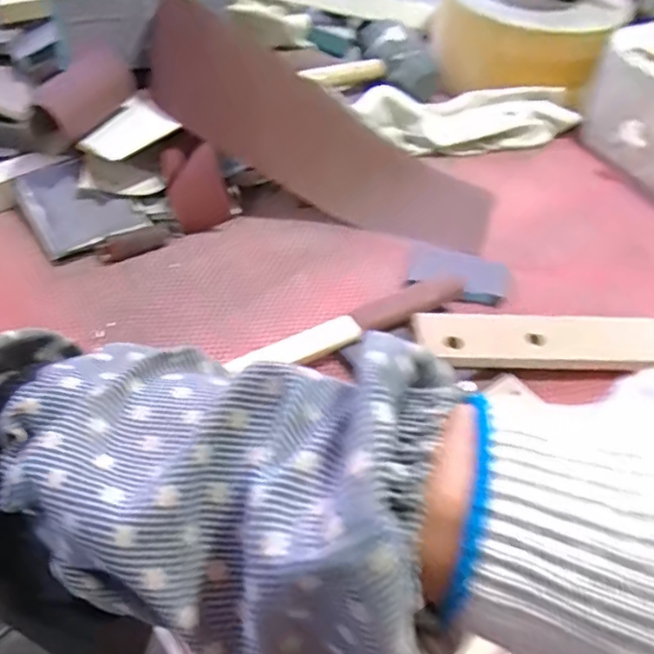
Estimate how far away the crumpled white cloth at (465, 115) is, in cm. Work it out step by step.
Edge pixels: (356, 115), (582, 119)
Physical span ≈ 29.3 cm
Apparent span = √((582 - 356)² + (119 - 115)²) = 226 px
Focal length ≈ 600 px
Depth = focal length · physical span / apparent span = 600 · 29.3 / 226 = 77.8 cm
